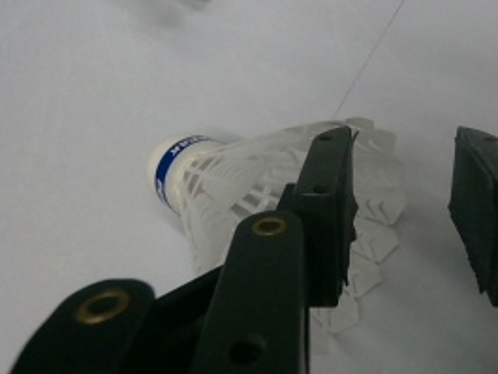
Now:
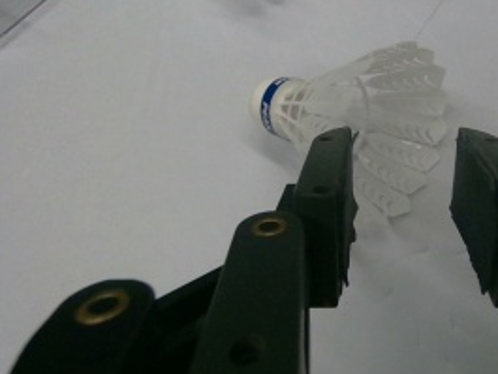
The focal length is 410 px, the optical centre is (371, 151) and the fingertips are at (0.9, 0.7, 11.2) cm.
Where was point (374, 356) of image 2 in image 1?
out of view
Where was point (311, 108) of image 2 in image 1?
[208, 185]
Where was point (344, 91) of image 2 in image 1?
[262, 165]
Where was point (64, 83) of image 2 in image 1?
out of view
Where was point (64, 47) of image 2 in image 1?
out of view
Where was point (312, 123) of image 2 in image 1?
[203, 205]
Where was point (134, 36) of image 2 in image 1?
[29, 59]
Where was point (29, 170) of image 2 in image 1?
out of view
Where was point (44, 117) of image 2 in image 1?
out of view
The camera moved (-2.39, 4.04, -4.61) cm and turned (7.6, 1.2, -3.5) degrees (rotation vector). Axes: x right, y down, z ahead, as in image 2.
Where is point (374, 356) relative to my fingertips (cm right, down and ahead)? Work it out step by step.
Match in image 1: out of view, so can't triangulate
Depth ~ 13.6 cm
Right of the camera = (x - centre x) * depth / focal length = (374 - 371) * 13.6 / 410 = 0.1 cm
Down from the camera = (y - centre y) * depth / focal length = (356 - 151) * 13.6 / 410 = 6.8 cm
From the fingertips = (right, down, depth) - fingertips = (0.1, 6.8, 13.6) - (0.9, 0.7, 11.2) = (-0.8, 6.1, 2.4) cm
Between the fingers? no
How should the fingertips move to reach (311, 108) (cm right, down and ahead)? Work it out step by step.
Match in image 1: (208, 185)
Lens distortion: small
With the camera's turn undone = (208, 185) rotated by (-7.6, -1.2, 3.5) degrees = (191, 231)
Shift in y = 231 - 108 = 123 px
Pixels from centre = 231 - 151 = 80 px
Depth = (focal length * move down - pixels from centre * move ahead) / shift = (410 * 4.04 - 80 * (-4.61)) / 123 = (1656.4 - (-368.8)) / 123 = 2025.2 / 123 = 16.5 cm
Right of the camera = (x - centre x) * depth / focal length = (311 - 371) * 16.5 / 410 = -2.4 cm
Down from the camera = (y - centre y) * depth / focal length = (108 - 151) * 16.5 / 410 = -1.7 cm
From the fingertips = (right, down, depth) - fingertips = (-2.4, -1.7, 16.5) - (0.9, 0.7, 11.2) = (-3.3, -2.4, 5.3) cm
Between the fingers? no
